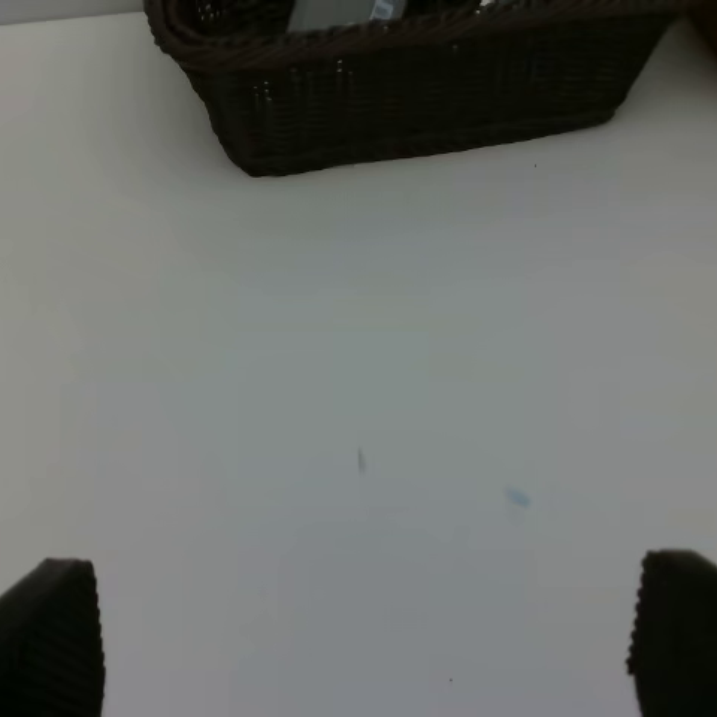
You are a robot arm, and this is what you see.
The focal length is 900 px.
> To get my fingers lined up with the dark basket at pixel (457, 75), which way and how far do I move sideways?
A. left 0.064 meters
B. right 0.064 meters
B. right 0.064 meters
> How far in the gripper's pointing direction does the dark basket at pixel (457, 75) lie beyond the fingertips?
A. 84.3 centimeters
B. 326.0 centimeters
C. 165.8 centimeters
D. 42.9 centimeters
D. 42.9 centimeters
